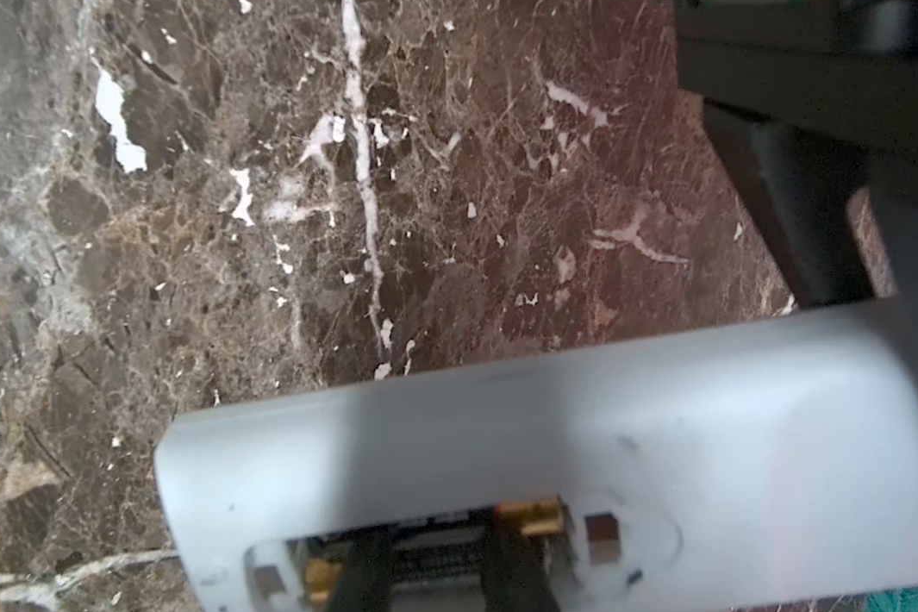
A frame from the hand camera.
What's the left-right, up-down, front-back correction to get the jaws on the batteries at (440, 563)? Roughly is fine. Reply in plain English.

To get to the batteries at (440, 563): 2 mm right, 2 mm up and 1 mm back.

